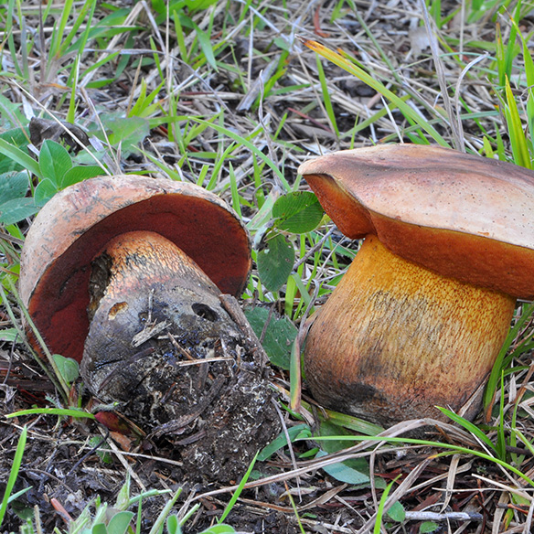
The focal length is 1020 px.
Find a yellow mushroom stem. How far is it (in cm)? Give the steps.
Location: (403, 339)
Endpoints: (304, 350), (507, 328)
Apparent size = √((507 − 304)² + (350 − 328)²) = 204 px
Real size ≈ 7.2 cm
Depth = focal length × real size / apparent size = 1020 × 7.2 / 204 = 36.0 cm
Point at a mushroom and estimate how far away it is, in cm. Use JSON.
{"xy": [447, 273], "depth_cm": 34.3}
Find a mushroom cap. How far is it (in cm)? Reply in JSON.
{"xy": [480, 221], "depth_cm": 31.0}
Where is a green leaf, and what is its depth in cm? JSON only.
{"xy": [8, 152], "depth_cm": 39.3}
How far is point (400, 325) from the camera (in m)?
0.353
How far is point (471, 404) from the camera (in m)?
0.365
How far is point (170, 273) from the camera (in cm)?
35.2
